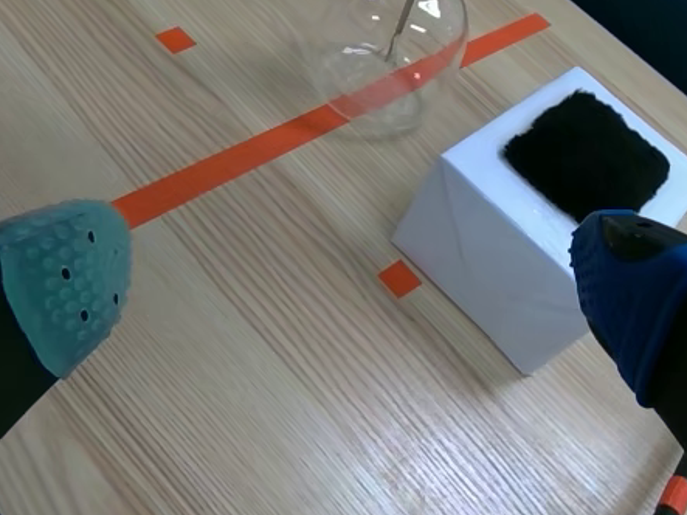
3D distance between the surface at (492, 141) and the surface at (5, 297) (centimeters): 26.0
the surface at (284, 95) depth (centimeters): 39.7
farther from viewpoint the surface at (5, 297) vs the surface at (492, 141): surface at (492, 141)
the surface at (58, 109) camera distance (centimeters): 34.5
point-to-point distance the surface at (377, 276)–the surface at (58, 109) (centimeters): 20.0
